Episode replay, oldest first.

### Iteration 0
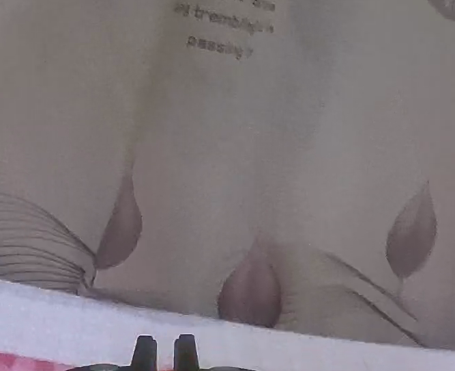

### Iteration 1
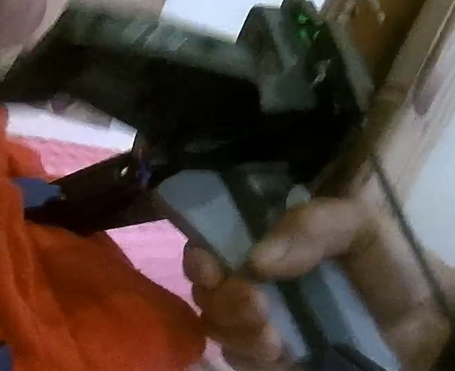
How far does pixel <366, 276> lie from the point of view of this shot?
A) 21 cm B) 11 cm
A)
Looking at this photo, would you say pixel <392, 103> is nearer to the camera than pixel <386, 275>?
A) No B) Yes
A)
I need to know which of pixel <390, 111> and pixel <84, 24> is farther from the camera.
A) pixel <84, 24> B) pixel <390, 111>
B)
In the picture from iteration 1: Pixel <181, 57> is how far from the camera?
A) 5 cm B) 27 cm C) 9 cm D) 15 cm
D)
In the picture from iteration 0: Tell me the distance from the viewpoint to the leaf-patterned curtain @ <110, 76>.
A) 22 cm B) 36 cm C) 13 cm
B)
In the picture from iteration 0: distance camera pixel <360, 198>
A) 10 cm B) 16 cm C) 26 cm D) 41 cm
D)
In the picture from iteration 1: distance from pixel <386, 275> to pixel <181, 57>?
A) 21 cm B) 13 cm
B)
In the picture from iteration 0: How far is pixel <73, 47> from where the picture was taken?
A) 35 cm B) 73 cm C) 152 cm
A)
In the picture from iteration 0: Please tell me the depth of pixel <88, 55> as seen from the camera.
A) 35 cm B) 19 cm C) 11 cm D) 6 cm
A)
